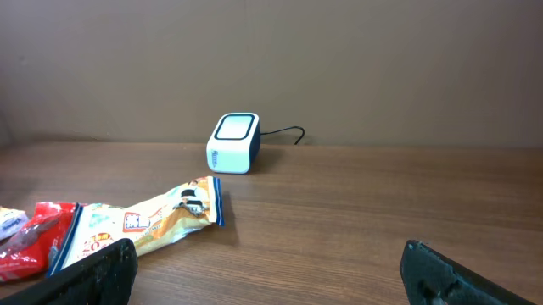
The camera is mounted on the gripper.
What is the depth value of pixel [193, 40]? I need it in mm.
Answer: It's roughly 607 millimetres from the lens.
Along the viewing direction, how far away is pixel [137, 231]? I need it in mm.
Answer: Around 356 millimetres.
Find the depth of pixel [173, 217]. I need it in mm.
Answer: Roughly 357 millimetres from the viewpoint.
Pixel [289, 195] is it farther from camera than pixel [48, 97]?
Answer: No.
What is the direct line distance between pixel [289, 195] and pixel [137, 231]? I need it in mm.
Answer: Around 229 millimetres.
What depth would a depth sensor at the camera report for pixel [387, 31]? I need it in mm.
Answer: Roughly 507 millimetres.
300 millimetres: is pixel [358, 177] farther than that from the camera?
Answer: Yes.
